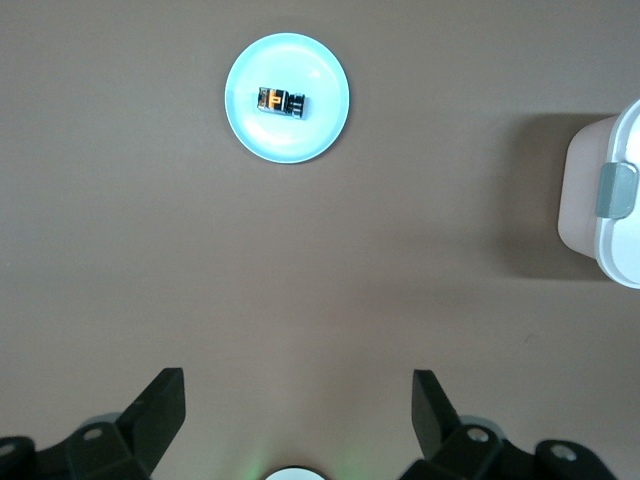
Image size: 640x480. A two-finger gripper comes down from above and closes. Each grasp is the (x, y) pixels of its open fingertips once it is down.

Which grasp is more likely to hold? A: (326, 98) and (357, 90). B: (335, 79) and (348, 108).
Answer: A

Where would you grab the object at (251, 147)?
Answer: [[219, 96], [253, 101]]

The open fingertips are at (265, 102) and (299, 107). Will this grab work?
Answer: No

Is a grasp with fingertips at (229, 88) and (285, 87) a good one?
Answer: No

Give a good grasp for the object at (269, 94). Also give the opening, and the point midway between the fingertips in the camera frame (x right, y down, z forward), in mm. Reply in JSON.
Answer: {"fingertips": [[280, 122], [284, 86]], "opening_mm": 52, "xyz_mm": [-61, -210, 583]}

